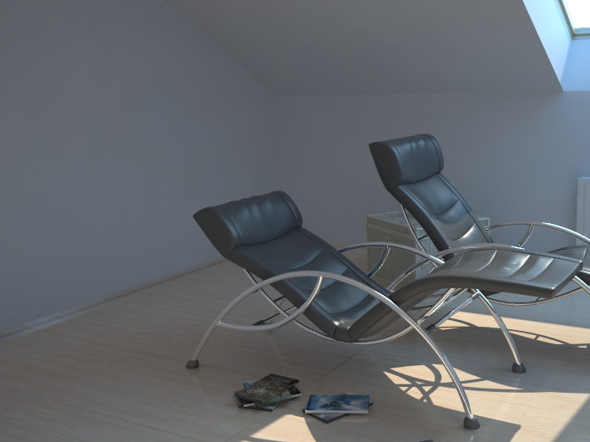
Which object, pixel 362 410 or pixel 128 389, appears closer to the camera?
pixel 362 410

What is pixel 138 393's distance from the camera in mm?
4057

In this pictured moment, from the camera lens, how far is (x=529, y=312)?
5.09 m

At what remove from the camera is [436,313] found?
5.17m

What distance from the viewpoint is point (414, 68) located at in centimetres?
626

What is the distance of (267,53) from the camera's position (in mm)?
6640

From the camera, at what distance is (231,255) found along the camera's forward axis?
413 centimetres

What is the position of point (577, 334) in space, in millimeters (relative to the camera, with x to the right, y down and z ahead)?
(1796, 722, 4615)

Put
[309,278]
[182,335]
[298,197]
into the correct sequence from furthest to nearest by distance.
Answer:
1. [298,197]
2. [182,335]
3. [309,278]

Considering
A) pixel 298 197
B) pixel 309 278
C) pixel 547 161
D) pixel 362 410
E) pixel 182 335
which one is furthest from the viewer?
pixel 298 197

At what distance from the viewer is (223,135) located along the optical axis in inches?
273

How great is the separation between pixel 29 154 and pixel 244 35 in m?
2.16

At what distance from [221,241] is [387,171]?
1154mm

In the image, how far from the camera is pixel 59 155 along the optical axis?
5414 mm

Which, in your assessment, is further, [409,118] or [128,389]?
[409,118]

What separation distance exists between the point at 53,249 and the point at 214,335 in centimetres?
140

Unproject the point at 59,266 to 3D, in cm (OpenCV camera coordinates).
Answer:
(-170, 33, 548)

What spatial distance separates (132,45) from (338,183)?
8.04 feet

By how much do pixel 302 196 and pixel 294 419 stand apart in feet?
13.6

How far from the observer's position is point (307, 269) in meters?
4.30

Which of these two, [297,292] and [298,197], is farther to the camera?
[298,197]

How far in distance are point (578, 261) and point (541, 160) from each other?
2.70 meters

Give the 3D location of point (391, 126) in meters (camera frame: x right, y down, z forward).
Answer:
(0.91, -0.89, 6.92)
